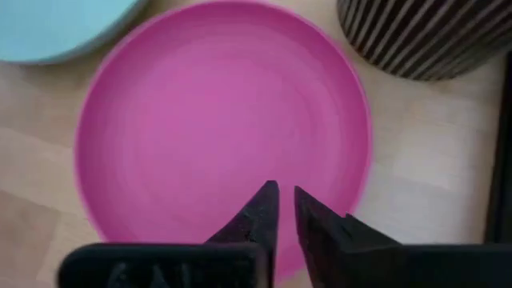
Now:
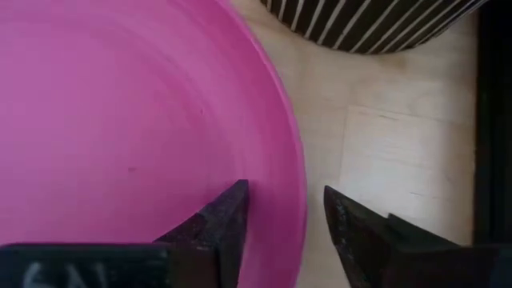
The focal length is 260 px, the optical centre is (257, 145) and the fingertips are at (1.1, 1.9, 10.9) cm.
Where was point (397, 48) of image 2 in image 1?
[443, 77]
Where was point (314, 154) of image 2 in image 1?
[381, 143]
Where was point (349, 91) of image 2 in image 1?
[407, 104]
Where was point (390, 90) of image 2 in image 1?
[435, 106]
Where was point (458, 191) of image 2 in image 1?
[480, 176]
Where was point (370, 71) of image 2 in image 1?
[422, 92]
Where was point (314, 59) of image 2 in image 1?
[383, 83]
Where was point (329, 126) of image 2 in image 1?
[392, 126]
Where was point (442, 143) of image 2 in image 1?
[471, 143]
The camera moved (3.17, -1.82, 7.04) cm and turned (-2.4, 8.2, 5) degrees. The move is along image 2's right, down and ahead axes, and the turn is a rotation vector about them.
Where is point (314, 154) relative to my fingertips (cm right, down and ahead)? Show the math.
Same point in image 1: (381, 143)
Lens distortion: small
Without the rotation = (381, 143) rotated by (2.4, -8.2, -5) degrees = (337, 124)
Parallax in y = 124 - 154 = -30 px
Pixels from centre = 124 - 145 = -21 px
Depth = (focal length * move down - pixels from centre * move ahead) / parallax = (260 * (-1.82) - (-21) * 7.04) / (-30) = (-473.2 - (-147.84)) / (-30) = -325.36 / (-30) = 10.8 cm
Right of the camera = (x - centre x) * depth / focal length = (314 - 257) * 10.8 / 260 = 2.4 cm
Down from the camera = (y - centre y) * depth / focal length = (154 - 145) * 10.8 / 260 = 0.4 cm
From the fingertips = (right, down, depth) - fingertips = (2.4, 0.4, 10.8) - (1.1, 1.9, 10.9) = (1.3, -1.5, -0.1) cm
Is that point where the fingertips would close? maybe
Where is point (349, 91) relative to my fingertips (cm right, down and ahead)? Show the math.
Same point in image 1: (407, 104)
Lens distortion: small
Without the rotation = (407, 104) rotated by (2.4, -8.2, -5) degrees = (358, 85)
Parallax in x = 358 - 349 = 9 px, too small to triangulate
Depth ≈ 11.2 cm
Right of the camera = (x - centre x) * depth / focal length = (349 - 257) * 11.2 / 260 = 4.0 cm
Down from the camera = (y - centre y) * depth / focal length = (91 - 145) * 11.2 / 260 = -2.3 cm
From the fingertips = (right, down, depth) - fingertips = (4.0, -2.3, 11.2) - (1.1, 1.9, 10.9) = (2.9, -4.2, 0.3) cm
Is that point where the fingertips would close? no
